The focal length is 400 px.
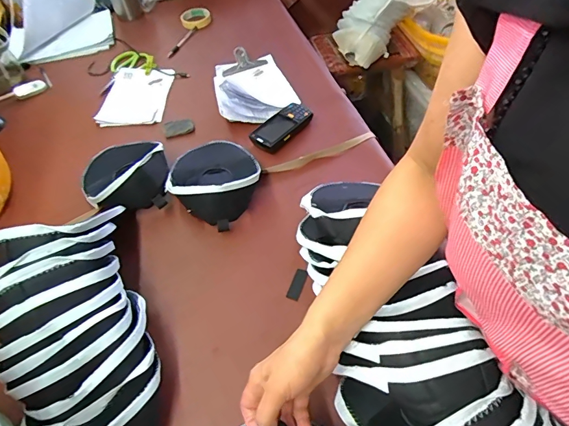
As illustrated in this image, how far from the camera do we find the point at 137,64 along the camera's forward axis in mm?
1062

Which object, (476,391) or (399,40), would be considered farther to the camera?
(399,40)

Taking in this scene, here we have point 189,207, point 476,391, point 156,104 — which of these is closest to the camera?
point 476,391

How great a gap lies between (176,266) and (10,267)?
242 millimetres

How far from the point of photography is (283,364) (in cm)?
42.2

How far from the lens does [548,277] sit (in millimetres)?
217

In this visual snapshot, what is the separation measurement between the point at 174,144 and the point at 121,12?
58.1 centimetres

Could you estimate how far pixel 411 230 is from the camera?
1.405 feet

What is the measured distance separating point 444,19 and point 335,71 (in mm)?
550

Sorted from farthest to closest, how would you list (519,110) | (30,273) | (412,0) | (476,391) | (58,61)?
(412,0)
(58,61)
(30,273)
(476,391)
(519,110)

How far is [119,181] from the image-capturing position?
70.0 cm

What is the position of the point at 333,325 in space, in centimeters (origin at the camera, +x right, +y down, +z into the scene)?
(5.3, 12.2, 43.1)

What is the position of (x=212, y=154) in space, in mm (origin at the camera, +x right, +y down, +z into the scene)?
(-146, -119, 816)

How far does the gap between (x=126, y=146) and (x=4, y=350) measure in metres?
0.498

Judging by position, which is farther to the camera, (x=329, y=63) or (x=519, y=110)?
(x=329, y=63)

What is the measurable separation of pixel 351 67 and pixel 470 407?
1.116 metres

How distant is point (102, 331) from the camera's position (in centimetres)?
49.5

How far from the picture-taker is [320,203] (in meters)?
0.659

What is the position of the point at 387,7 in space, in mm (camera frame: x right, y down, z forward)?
(304, -610, 1192)

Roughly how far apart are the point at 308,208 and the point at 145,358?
0.307 meters

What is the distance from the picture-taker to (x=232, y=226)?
719 mm

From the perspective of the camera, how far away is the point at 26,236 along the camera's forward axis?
552 mm

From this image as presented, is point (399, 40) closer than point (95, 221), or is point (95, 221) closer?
point (95, 221)
